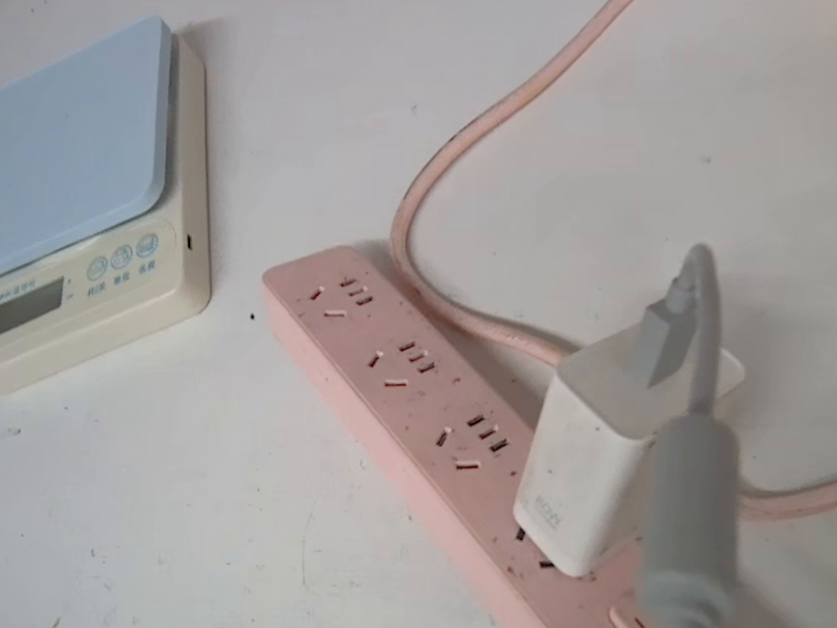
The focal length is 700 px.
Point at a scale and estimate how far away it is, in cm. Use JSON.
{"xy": [87, 180], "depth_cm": 35.0}
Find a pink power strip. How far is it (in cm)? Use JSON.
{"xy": [425, 413], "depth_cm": 24.3}
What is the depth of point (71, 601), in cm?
30.3
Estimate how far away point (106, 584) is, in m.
0.301
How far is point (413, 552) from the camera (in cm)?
26.4
